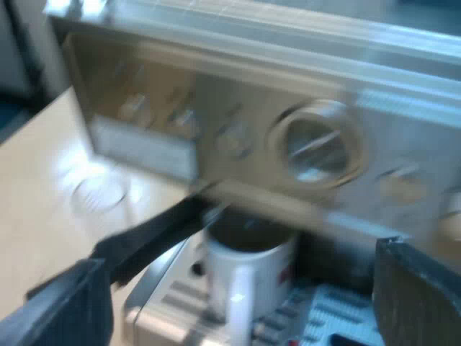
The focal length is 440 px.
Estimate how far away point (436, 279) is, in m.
0.087
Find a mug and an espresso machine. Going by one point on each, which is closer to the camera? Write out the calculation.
Mug: pixel (250, 249), depth ≈ 33.8 cm
Espresso machine: pixel (306, 115), depth ≈ 20.0 cm
Comparison: 20.0 < 33.8
Closer to the camera: espresso machine
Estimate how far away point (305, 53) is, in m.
0.190
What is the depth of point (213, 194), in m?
0.266
